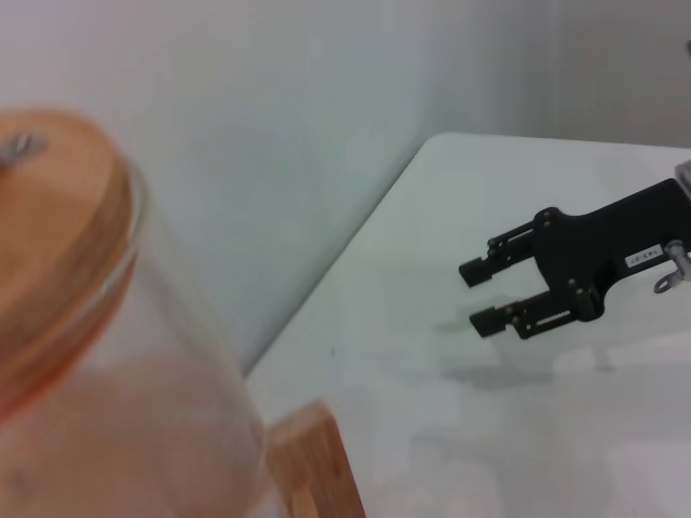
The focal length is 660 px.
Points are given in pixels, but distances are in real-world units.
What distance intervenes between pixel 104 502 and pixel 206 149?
0.323m

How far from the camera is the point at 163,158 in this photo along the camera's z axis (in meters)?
0.445

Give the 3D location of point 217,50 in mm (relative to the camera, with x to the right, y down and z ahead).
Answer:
(-86, -151, 471)

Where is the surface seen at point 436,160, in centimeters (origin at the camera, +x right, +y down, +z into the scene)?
(11.1, -11.5, 74.2)

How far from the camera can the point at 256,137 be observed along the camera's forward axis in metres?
0.525

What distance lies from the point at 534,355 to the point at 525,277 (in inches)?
3.46

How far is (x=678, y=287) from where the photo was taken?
1.731 feet

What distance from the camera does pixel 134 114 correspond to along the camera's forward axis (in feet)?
1.377

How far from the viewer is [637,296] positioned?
0.529m

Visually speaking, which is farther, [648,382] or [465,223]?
[465,223]

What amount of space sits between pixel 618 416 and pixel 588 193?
25.7 cm

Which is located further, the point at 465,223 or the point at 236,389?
the point at 465,223

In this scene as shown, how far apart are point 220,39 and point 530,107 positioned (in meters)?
0.723

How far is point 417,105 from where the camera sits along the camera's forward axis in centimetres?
75.4

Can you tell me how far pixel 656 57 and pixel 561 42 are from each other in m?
0.144

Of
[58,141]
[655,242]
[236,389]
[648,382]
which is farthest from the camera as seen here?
[648,382]

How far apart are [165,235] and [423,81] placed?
41.3 cm

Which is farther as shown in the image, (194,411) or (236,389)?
(236,389)

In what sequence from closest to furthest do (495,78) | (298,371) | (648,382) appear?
(648,382), (298,371), (495,78)

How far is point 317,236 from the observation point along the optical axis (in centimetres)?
62.7

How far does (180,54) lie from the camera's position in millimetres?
444

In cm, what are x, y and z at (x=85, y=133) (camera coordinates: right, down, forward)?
(-8.0, -4.1, 21.0)

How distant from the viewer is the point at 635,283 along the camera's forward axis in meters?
0.541
